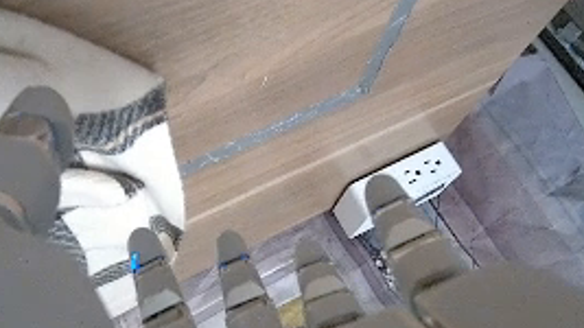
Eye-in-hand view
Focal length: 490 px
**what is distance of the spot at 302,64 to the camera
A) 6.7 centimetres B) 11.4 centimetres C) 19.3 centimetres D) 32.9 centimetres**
D

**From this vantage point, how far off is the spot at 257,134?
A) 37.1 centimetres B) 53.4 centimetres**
A

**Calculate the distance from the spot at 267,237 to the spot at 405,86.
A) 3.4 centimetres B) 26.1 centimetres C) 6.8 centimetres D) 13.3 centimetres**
B

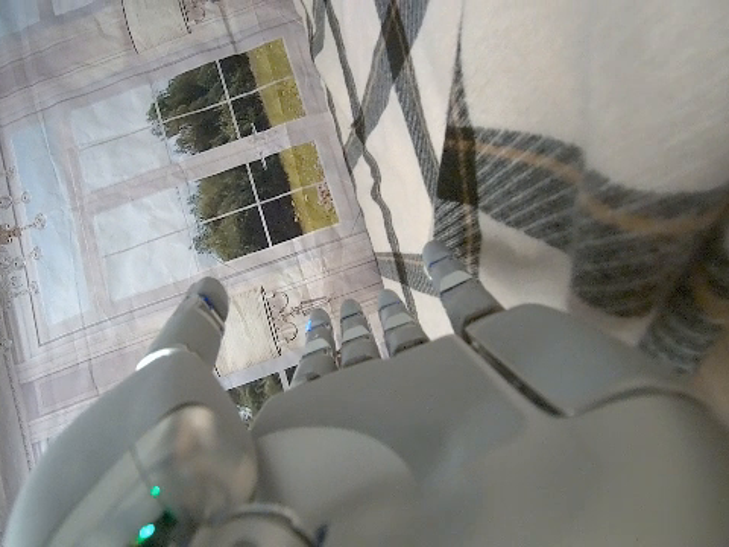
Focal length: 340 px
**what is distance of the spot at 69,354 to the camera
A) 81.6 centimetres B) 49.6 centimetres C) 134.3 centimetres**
B

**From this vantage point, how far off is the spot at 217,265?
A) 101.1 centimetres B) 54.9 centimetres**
B

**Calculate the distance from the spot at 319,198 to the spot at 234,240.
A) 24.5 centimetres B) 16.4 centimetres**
B

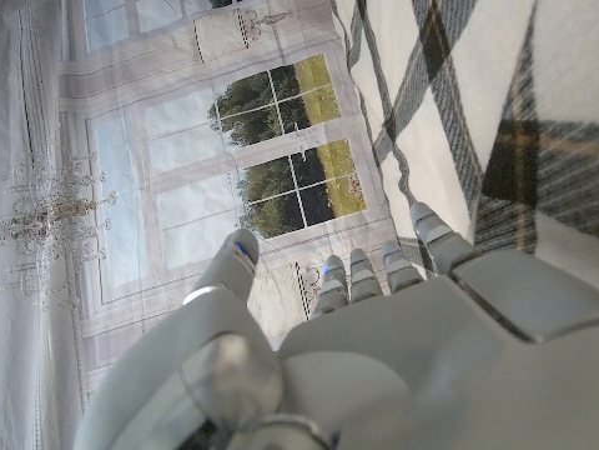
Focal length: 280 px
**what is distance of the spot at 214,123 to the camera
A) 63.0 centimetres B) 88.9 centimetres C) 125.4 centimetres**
A

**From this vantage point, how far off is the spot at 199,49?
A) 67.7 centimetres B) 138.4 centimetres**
A

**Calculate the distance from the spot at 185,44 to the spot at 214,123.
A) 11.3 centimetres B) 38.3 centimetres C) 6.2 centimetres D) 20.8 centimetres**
D

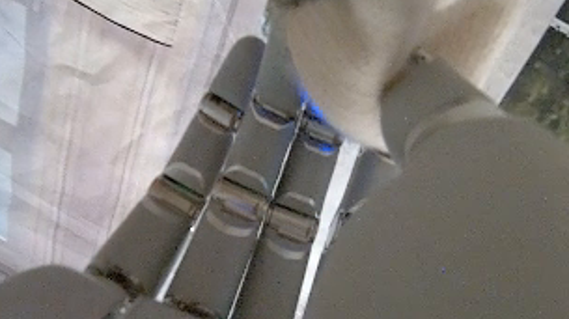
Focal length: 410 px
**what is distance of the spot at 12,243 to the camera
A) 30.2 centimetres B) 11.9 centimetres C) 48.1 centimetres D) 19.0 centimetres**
C

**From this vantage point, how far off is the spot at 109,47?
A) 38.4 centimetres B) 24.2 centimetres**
A

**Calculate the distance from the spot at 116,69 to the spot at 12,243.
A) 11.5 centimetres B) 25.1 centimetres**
B

